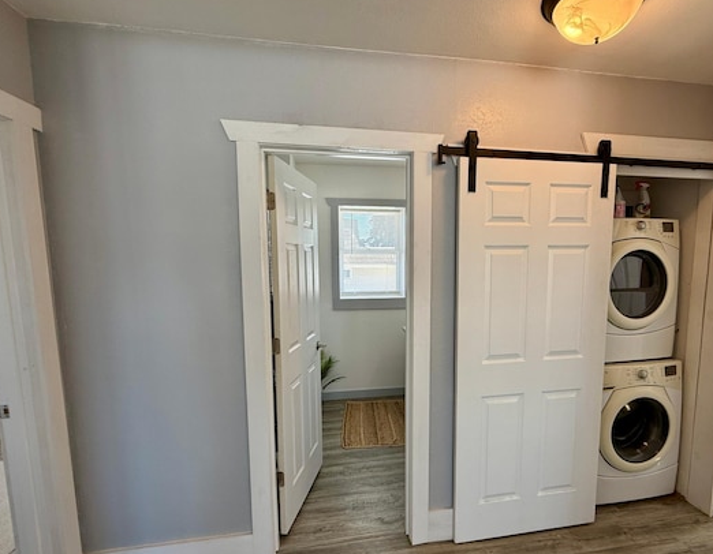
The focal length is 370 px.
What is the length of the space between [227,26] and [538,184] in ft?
4.85

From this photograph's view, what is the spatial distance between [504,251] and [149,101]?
1.66m

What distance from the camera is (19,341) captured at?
147 cm

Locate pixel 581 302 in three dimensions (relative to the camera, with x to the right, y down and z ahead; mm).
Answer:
(1141, 131, 1772)

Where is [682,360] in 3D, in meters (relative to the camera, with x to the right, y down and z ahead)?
(1.96, 0.51, 2.04)

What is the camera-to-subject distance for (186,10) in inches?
57.4

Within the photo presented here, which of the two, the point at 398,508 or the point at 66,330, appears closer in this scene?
the point at 66,330

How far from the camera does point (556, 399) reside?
1792mm

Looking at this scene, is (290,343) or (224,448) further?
(290,343)

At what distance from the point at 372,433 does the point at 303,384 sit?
1133 millimetres

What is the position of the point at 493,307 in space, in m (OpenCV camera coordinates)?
(0.67, 0.15, 1.74)

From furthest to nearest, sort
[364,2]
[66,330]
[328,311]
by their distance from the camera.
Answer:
[328,311]
[66,330]
[364,2]

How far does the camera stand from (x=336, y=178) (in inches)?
145

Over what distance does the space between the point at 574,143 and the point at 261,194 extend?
60.0 inches

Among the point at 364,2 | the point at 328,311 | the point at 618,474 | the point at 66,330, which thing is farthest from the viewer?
the point at 328,311

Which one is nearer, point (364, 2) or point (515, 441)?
point (364, 2)

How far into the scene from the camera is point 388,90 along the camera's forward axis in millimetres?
1688

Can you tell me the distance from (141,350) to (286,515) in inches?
43.9

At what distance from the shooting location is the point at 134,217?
5.32 feet

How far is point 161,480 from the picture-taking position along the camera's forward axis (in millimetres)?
1675

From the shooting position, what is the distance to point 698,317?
196 cm

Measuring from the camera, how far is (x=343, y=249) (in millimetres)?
3789

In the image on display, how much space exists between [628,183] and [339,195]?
7.84 ft
